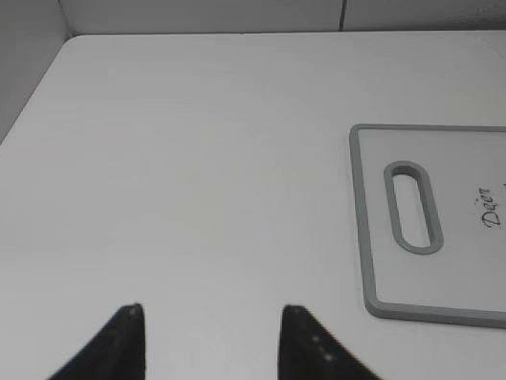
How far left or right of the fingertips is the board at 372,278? Roughly 0.133 m right.
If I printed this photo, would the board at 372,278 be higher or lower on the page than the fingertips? The board at 372,278 is higher in the photo.
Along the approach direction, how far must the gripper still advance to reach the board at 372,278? Looks like 0.236 m.
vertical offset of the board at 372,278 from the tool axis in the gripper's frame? It's 0.107 m down in the gripper's frame.
